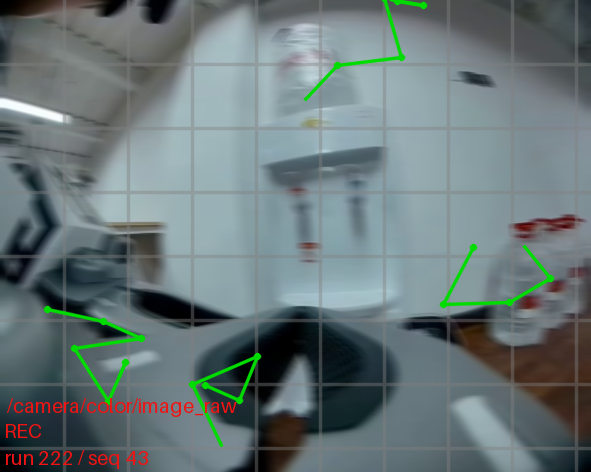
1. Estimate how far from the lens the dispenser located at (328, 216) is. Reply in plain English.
It's roughly 0.320m from the lens.
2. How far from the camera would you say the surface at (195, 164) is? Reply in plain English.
The depth is 0.615m.
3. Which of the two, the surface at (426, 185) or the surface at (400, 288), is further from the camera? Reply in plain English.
The surface at (426, 185) is farther.
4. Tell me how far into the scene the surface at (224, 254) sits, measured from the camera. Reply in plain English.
Close to 0.587m.
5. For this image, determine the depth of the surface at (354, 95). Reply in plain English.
The camera is 0.332m from the surface at (354, 95).
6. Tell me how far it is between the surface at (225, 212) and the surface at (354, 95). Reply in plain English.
Straight line: 0.562m.
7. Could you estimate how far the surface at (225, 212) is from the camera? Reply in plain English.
I'd estimate 0.579m.
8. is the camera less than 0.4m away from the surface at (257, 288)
no
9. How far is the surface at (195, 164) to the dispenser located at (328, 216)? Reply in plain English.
They're about 0.643m apart.
